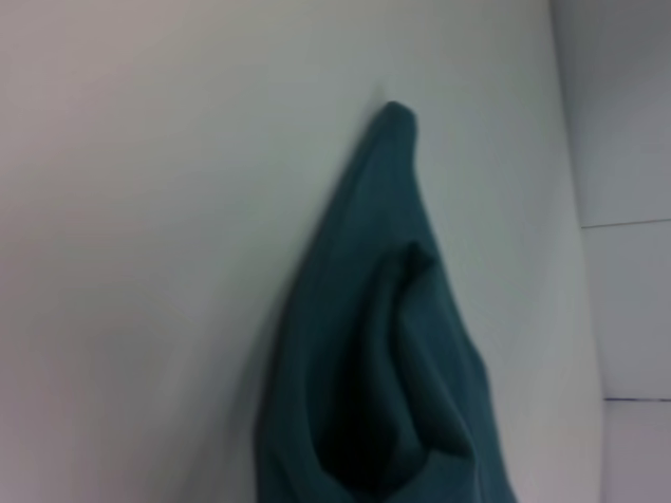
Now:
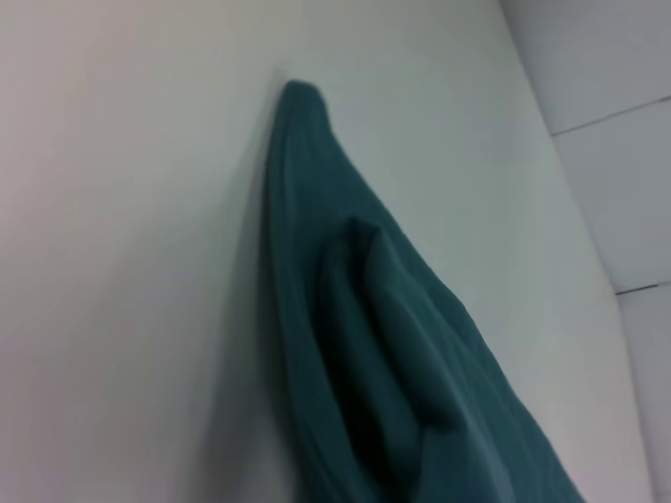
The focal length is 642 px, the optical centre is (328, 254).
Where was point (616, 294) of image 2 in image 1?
[605, 399]
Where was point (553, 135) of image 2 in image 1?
[582, 227]
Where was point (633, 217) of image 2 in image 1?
[639, 326]
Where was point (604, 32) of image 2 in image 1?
[655, 141]
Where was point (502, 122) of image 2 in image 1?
[543, 201]
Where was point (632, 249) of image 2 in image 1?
[630, 358]
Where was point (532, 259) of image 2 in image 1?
[544, 342]
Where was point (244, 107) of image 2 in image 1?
[344, 116]
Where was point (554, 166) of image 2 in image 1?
[576, 257]
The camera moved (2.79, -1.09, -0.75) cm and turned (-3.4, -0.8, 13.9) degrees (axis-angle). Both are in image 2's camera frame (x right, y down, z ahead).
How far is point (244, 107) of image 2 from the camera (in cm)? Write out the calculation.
Match in image 1: (344, 116)
Lens distortion: small
Without the rotation = (344, 116) rotated by (3.4, 0.8, -13.9) degrees = (314, 75)
Shift in x = 314 − 244 = 70 px
Pixels from centre = 314 − 328 = -14 px
Depth = (focal length × move right − pixels from centre × move ahead) / shift = (642 × 2.79 − (-14) × (-0.75)) / 70 = (1791.18 − 10.5) / 70 = 1780.68 / 70 = 25.4 cm
